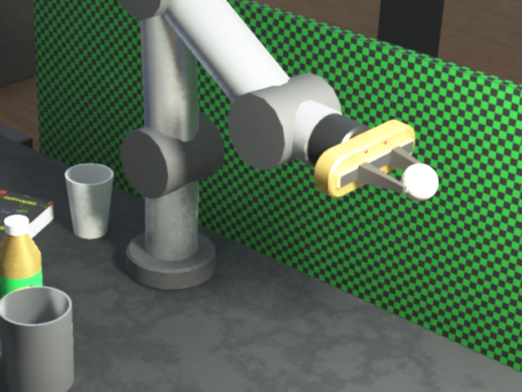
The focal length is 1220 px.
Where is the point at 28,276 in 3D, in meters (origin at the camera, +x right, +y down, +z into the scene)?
(-0.295, 0.102, 1.559)

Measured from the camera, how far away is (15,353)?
4.821 feet

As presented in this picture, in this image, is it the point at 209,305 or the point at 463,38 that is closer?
the point at 209,305

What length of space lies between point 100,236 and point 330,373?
0.469 meters

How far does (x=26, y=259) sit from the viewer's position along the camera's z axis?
61.03 inches

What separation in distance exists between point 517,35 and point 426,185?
11.077 feet

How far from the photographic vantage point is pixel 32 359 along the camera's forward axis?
1.470 meters

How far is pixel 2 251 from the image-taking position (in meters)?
1.553

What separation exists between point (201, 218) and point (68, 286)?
0.470 m

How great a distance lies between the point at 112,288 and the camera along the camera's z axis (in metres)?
1.734

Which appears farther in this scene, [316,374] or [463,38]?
[463,38]

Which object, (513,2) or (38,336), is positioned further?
(513,2)

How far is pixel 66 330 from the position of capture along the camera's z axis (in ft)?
4.858

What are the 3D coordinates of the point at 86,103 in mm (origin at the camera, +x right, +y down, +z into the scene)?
(-322, -171, 2262)

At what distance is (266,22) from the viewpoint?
191.5 centimetres

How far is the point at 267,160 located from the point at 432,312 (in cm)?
51.8

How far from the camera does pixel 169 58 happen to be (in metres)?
1.605
